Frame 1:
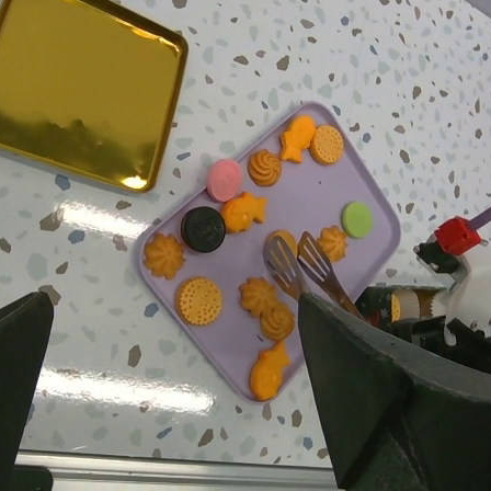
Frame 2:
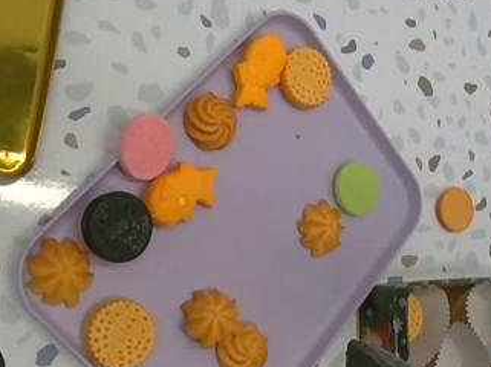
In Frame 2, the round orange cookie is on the left.
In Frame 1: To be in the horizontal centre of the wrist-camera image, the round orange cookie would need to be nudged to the left.
